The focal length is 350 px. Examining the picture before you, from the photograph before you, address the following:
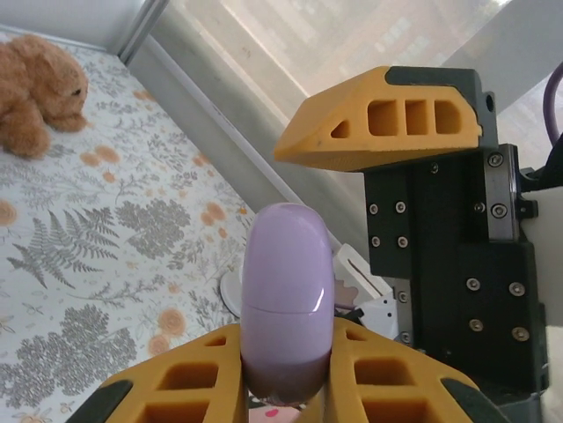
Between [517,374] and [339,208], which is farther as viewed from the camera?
[339,208]

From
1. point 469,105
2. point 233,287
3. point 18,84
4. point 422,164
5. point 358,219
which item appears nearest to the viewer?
point 469,105

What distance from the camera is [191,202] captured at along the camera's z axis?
65.5cm

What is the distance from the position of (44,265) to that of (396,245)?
387 millimetres

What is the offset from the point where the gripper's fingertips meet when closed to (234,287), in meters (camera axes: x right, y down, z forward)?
(-0.072, 0.088, 0.466)

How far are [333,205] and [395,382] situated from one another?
80.2 cm

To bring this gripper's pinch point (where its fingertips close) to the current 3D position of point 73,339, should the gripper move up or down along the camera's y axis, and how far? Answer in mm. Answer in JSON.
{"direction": "down", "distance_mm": 96}

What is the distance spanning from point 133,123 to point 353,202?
520 millimetres

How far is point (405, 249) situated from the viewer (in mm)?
153

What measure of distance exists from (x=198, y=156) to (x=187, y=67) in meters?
0.270

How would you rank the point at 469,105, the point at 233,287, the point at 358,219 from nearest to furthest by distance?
1. the point at 469,105
2. the point at 233,287
3. the point at 358,219

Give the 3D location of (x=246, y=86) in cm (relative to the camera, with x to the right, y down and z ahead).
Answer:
(-7.6, -30.7, 85.1)

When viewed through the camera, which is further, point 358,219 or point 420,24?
point 358,219

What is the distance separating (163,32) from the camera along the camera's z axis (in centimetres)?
87.9

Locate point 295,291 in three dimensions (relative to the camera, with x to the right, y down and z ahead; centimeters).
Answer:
(0.3, 1.6, 6.8)

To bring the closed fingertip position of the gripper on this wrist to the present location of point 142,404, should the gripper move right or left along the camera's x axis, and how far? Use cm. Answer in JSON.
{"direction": "left", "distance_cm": 2.5}

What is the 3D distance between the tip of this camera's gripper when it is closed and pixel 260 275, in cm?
3.3

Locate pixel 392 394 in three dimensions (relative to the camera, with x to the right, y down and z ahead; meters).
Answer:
(0.020, 0.031, 0.059)

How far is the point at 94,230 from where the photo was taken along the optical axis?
456 mm

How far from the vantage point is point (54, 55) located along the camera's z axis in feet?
1.546

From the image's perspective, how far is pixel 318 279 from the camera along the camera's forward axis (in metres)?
0.070

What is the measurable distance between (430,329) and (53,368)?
0.343m

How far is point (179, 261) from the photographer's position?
20.92 inches

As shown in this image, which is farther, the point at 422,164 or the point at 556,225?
the point at 422,164

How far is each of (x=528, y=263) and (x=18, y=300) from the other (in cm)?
41.5

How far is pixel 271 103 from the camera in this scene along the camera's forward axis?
844mm

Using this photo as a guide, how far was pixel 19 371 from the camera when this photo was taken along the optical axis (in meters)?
0.305
